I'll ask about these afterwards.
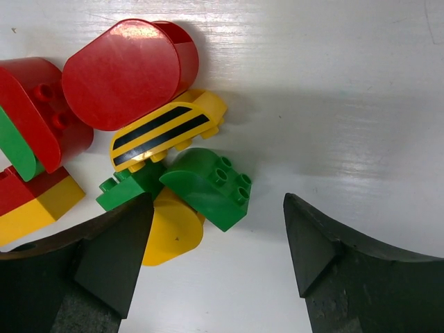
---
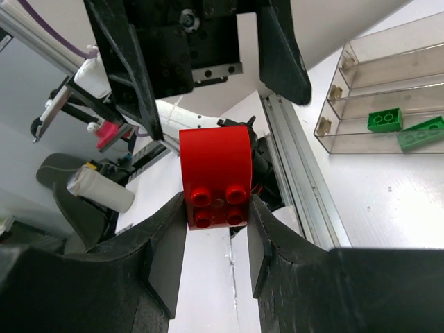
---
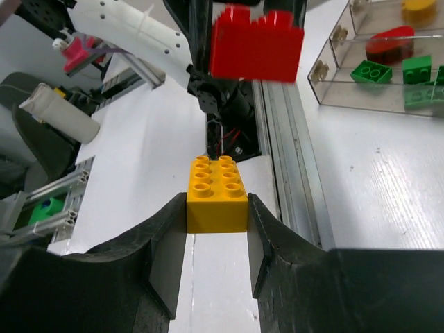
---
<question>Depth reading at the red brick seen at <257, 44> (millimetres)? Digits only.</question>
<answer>94</answer>
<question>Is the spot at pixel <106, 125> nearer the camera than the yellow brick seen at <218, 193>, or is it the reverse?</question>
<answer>yellow brick seen at <218, 193></answer>
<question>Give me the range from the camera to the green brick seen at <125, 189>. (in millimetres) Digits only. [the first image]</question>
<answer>151</answer>
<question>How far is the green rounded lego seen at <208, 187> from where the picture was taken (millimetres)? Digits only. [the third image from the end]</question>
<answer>142</answer>
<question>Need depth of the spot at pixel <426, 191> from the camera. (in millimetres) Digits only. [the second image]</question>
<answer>370</answer>
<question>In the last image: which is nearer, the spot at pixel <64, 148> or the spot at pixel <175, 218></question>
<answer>spot at pixel <175, 218></answer>
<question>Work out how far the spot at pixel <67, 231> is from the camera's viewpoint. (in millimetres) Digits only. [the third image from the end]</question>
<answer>91</answer>
